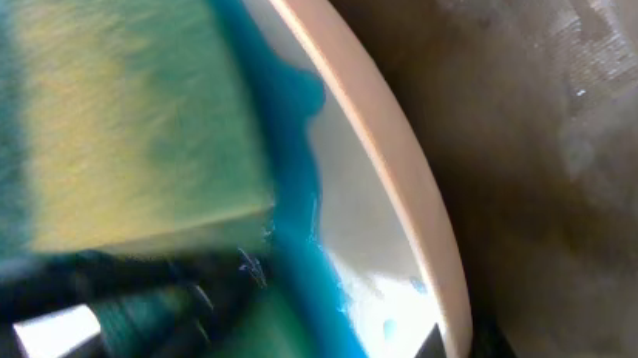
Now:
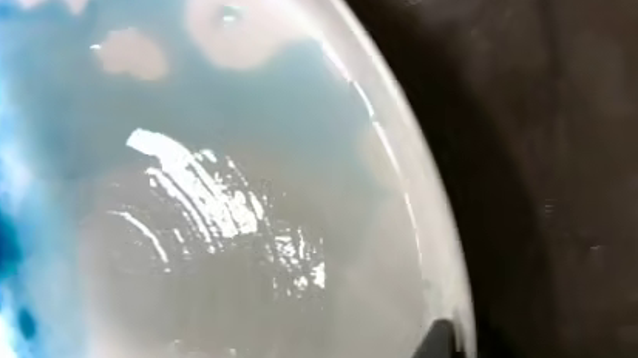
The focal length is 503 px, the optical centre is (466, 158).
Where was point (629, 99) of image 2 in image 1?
[493, 248]
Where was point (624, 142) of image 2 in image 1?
[503, 287]
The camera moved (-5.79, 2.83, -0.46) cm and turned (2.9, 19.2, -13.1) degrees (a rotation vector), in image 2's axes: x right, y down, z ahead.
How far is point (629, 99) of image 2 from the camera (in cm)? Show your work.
In image 1: (493, 248)
Lens distortion: small
Without the rotation = (493, 248) rotated by (-2.9, -19.2, 13.1) degrees = (295, 263)
Parallax in x = 295 - 629 = -334 px
Pixels from centre = 295 - 466 = -171 px
Depth = (focal length * move right - pixels from centre * move ahead) / parallax = (503 * (-5.79) - (-171) * (-0.46)) / (-334) = (-2912.37 - 78.66) / (-334) = -2991.03 / (-334) = 9.0 cm
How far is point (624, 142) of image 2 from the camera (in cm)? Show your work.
In image 1: (503, 287)
Lens distortion: small
Without the rotation = (503, 287) rotated by (-2.9, -19.2, 13.1) degrees = (296, 306)
Parallax in x = 296 - 624 = -328 px
Pixels from centre = 296 - 466 = -170 px
Depth = (focal length * move right - pixels from centre * move ahead) / parallax = (503 * (-5.79) - (-170) * (-0.46)) / (-328) = (-2912.37 - 78.2) / (-328) = -2990.57 / (-328) = 9.1 cm
